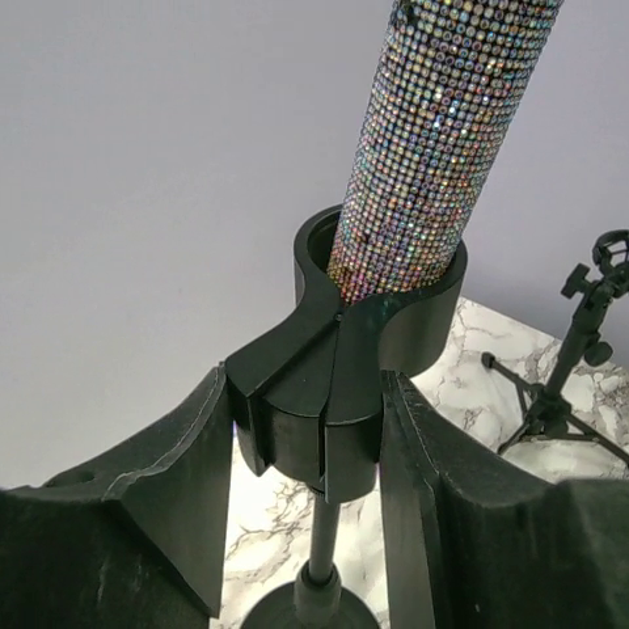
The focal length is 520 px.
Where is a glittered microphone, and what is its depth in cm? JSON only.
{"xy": [459, 59], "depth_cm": 11.3}
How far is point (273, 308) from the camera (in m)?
0.527
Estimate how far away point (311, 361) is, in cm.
13.4
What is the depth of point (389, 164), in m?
0.133
